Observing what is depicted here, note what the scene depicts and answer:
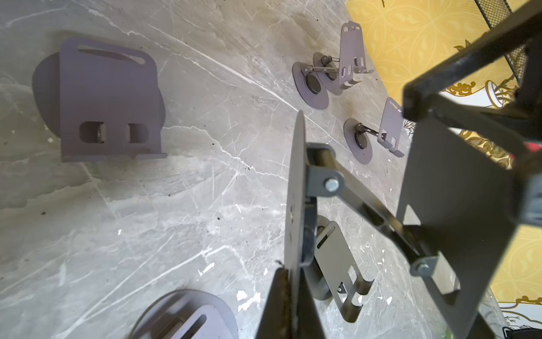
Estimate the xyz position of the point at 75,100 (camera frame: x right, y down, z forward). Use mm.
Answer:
(-126, -42, 161)

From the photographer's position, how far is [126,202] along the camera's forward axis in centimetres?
18.6

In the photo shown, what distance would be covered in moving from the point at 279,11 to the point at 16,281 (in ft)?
1.416

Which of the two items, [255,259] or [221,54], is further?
[221,54]

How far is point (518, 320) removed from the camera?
646 millimetres

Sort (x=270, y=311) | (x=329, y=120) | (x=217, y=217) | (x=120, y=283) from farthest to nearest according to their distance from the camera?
(x=329, y=120), (x=217, y=217), (x=120, y=283), (x=270, y=311)

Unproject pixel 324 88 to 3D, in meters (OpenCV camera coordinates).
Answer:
(0.096, -0.134, 0.415)

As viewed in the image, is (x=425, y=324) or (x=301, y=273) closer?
(x=301, y=273)

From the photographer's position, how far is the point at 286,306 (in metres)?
0.077

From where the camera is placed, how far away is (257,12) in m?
0.359

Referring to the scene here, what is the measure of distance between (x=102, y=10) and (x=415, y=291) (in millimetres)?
537

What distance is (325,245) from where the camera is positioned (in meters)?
0.276

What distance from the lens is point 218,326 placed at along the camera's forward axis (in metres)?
0.183

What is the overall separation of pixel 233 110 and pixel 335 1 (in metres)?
0.528

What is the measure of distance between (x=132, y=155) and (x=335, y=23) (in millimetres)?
551

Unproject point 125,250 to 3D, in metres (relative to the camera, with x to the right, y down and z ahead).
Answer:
(-0.099, 0.050, 0.178)

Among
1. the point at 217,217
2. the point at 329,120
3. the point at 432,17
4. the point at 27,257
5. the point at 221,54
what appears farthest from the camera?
the point at 432,17

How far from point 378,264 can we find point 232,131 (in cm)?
28.1

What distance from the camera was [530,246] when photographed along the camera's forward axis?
1.900 ft

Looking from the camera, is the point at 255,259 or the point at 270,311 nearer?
the point at 270,311

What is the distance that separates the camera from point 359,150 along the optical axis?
430mm

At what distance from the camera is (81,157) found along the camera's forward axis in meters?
0.156

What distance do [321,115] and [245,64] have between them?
0.480 feet
